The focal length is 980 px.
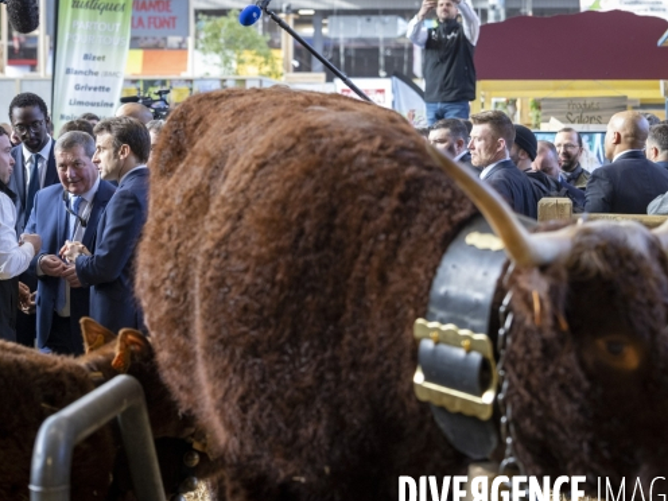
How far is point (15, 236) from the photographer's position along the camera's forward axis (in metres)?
5.17

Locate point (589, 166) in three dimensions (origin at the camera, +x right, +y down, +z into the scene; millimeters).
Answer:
(2503, -826, 9627)

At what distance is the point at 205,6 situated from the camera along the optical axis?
131ft

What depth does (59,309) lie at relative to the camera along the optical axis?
5389 mm

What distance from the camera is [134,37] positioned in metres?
32.5

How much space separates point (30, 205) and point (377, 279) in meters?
5.06

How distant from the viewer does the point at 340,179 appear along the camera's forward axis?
236 cm

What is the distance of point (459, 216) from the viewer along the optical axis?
7.45 ft

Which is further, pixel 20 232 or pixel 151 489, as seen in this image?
pixel 20 232

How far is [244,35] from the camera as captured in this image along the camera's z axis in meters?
32.7

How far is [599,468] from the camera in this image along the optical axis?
211cm

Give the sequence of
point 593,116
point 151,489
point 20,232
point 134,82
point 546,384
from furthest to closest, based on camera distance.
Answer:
point 134,82, point 593,116, point 20,232, point 151,489, point 546,384

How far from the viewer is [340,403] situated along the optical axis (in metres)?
2.29

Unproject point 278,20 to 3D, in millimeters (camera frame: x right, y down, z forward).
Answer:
(-323, -1327, 5692)

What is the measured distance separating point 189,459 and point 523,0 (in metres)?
36.0

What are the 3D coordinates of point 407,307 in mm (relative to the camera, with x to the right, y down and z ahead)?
(166, 130, 2231)

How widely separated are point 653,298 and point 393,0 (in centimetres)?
3725

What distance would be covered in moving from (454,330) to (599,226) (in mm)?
387

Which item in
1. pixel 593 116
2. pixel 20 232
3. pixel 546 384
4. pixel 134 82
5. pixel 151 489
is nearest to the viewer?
pixel 546 384

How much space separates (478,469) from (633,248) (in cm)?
62

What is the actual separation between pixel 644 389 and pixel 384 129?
35.9 inches

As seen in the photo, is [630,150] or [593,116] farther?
[593,116]

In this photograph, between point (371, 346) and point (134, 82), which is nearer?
point (371, 346)
